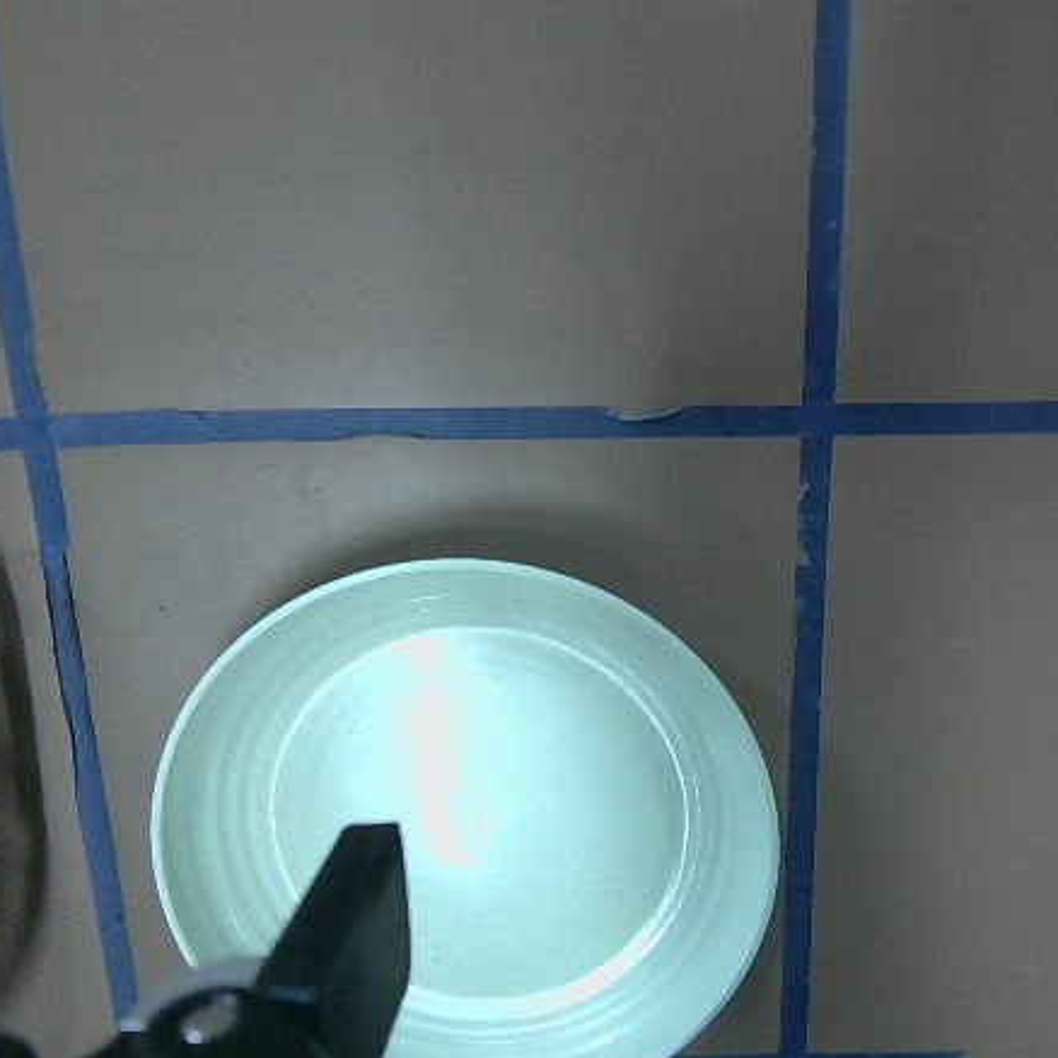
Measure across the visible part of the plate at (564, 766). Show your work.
Physical size ≈ 19.6 cm
Opposite edges: (223, 655), (726, 998)
Size in the image = √((726 - 223)² + (998 - 655)²) = 609 px
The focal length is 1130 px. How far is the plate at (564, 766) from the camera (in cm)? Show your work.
Depth = focal length × physical size / size in the image = 1130 × 19.6 / 609 = 36.4 cm
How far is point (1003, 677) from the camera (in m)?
0.372
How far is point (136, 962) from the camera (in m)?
0.396
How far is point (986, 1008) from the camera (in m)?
0.408
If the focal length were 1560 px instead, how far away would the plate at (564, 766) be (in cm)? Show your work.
Depth = focal length × physical size / size in the image = 1560 × 19.6 / 609 = 50.2 cm
